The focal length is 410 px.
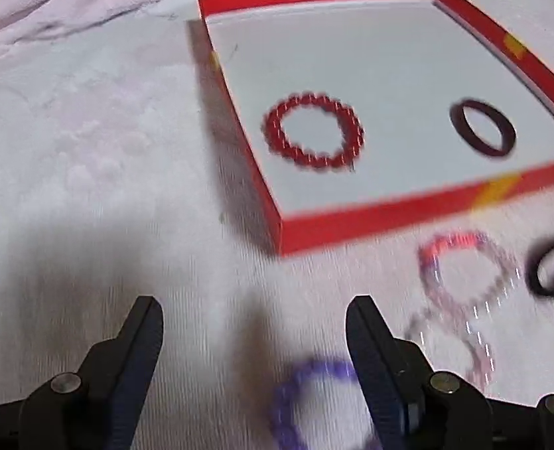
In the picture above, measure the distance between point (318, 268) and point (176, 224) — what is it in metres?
0.078

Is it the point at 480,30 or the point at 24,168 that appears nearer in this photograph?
the point at 24,168

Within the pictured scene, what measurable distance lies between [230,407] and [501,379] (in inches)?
4.89

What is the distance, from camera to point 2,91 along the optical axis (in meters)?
0.294

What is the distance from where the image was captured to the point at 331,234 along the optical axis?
19.0 cm

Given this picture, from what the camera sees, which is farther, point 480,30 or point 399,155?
point 480,30

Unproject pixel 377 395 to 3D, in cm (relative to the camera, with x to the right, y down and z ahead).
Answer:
(2.4, 4.1, 9.0)

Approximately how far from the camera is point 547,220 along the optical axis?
0.695 ft

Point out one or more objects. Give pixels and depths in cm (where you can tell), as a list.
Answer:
- red bead bracelet [313,134]
- pale pink blanket [20,177]: 22.8 cm
- dark red bangle [482,129]
- pink bead bracelet [468,277]
- red-rimmed box [444,204]: 19.7 cm
- purple bead bracelet [322,423]

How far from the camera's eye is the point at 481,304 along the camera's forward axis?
0.183 m

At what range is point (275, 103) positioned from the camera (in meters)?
0.261

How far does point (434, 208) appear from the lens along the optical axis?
19.7 cm

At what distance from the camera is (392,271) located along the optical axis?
19.6cm

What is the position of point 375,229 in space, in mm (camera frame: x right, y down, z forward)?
(48, 2, 197)

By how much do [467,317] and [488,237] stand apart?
0.053 metres

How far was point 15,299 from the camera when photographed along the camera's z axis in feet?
0.583

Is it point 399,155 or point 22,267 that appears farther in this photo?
point 399,155

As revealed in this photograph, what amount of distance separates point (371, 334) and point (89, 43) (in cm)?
37.9
